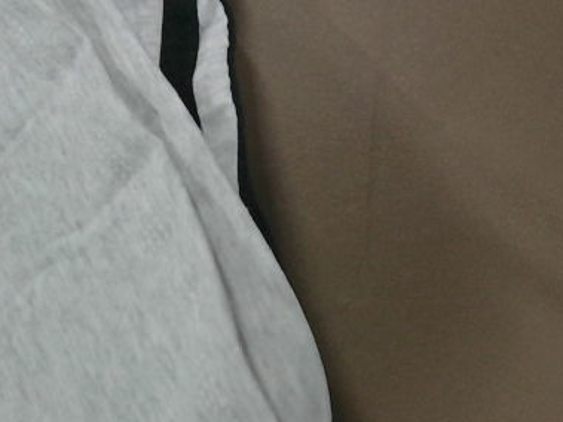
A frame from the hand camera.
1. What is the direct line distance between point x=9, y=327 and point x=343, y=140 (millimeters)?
121
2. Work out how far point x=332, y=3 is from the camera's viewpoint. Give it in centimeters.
21.1
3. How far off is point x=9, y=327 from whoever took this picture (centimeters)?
21.5
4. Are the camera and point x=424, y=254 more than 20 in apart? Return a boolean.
False
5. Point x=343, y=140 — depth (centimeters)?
21.0
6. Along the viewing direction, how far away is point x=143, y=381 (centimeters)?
20.7
